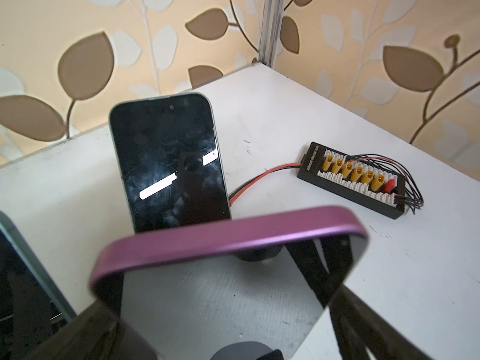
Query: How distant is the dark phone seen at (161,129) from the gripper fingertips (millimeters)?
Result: About 105mm
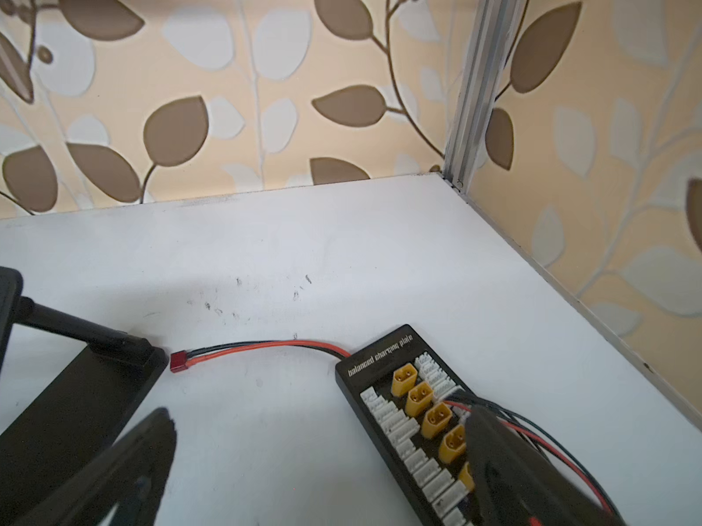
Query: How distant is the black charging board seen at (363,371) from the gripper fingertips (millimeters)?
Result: About 114mm
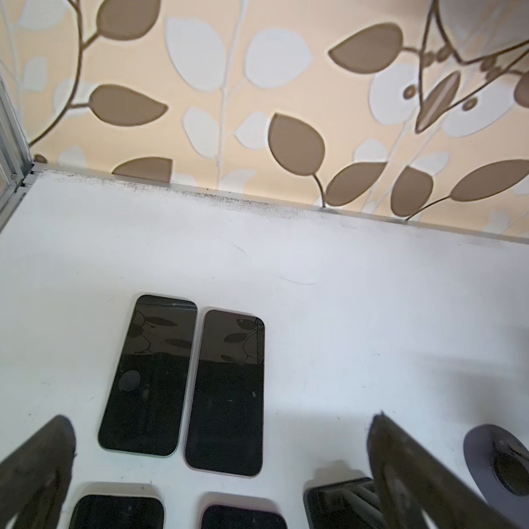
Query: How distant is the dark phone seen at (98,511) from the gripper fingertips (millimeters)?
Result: About 209mm
